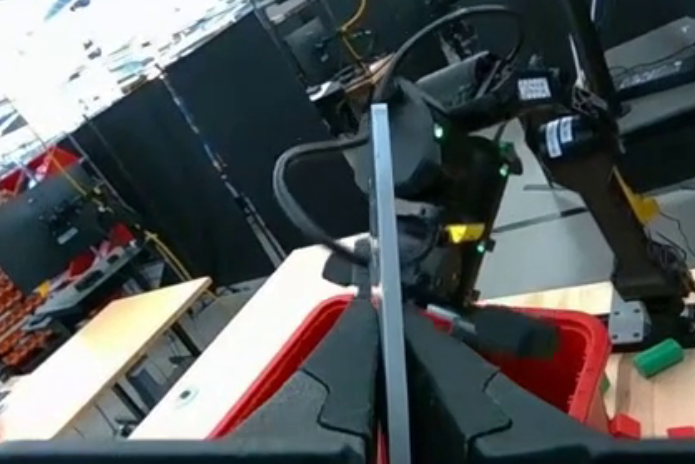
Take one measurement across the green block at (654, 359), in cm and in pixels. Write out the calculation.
Real size ≈ 6.5 cm
Edges: (637, 368), (681, 347)
Size in pixels = √((681 - 637)² + (368 - 347)²) = 49 px
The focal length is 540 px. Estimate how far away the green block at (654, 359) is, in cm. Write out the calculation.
Depth = focal length · real size / size in pixels = 540 · 6.5 / 49 = 71.6 cm
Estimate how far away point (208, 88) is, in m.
3.543
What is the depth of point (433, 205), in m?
0.390
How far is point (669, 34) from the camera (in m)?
1.422
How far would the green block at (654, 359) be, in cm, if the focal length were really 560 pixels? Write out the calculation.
Depth = focal length · real size / size in pixels = 560 · 6.5 / 49 = 74.3 cm
